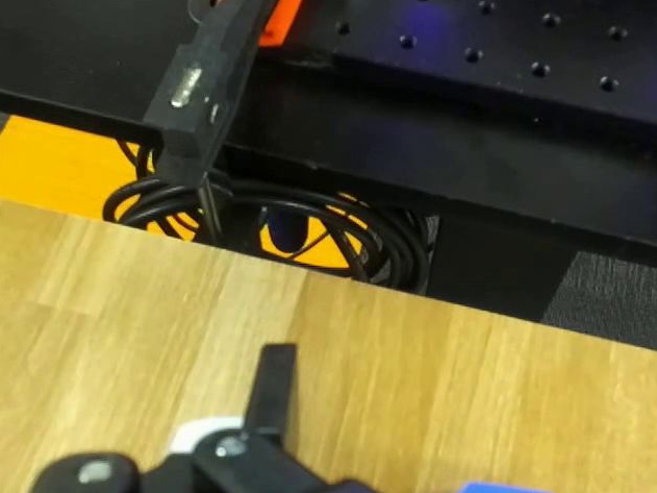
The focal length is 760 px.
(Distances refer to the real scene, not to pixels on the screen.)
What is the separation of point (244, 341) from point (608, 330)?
0.96 metres

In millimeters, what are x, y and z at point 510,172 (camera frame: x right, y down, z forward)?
(68, -27, 282)

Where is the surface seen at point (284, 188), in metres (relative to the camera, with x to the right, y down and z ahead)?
(-0.017, -0.023, 0.303)

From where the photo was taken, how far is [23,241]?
0.952 ft

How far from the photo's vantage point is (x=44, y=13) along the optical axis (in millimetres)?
330

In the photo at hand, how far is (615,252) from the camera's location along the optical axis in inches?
10.75

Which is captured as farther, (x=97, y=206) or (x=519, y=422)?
(x=97, y=206)

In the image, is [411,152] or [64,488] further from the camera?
[411,152]

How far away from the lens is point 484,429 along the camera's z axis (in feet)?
0.81

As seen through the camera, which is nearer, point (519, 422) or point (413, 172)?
point (519, 422)

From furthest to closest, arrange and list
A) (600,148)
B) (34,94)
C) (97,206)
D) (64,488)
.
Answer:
(97,206) > (34,94) > (600,148) > (64,488)

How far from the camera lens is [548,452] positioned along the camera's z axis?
0.792 feet

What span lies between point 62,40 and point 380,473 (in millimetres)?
216

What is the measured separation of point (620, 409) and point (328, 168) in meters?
0.13

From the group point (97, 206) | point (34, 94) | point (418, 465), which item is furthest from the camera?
point (97, 206)

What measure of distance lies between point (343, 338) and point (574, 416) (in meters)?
0.08

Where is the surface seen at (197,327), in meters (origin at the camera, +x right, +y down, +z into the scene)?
(-0.046, 0.029, 0.269)

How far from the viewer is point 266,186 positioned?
30.4 cm

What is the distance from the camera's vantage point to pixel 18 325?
0.27 metres

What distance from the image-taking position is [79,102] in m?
0.30

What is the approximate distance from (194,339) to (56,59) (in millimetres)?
133

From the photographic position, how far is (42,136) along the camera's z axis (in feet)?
4.27
